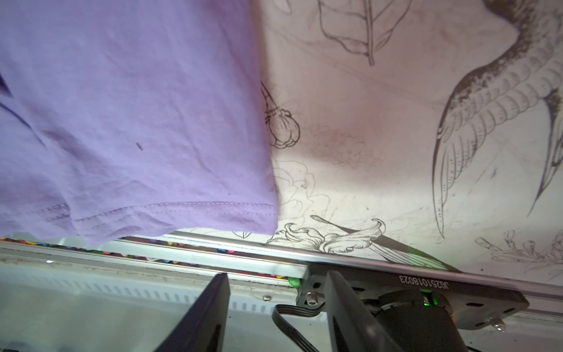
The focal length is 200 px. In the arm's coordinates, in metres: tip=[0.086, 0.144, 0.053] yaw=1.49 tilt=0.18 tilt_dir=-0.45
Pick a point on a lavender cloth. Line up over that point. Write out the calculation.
Lavender cloth: pixel (139, 152)
Spot straight below the gripper: (283, 204)
Error right in the picture ≈ -0.085 m
Error up in the picture ≈ 0.037 m
Picture right, in the arm's axes = (cos(yaw), sin(yaw)) = (cos(1.49), sin(1.49)) = (0.081, 0.997)
Picture up, in the arm's axes = (-sin(yaw), cos(yaw)) = (-0.997, 0.081)
Move = error right * picture right + error up * picture up = -0.085 * (0.081, 0.997) + 0.037 * (-0.997, 0.081) = (-0.044, -0.082) m
New position = tip + move = (0.086, 0.144) + (-0.044, -0.082) = (0.042, 0.062) m
Length of the move = sqrt((-0.044)^2 + (-0.082)^2) = 0.093 m
Lined up already (within 0.02 m)? 0.093 >= 0.02, so no
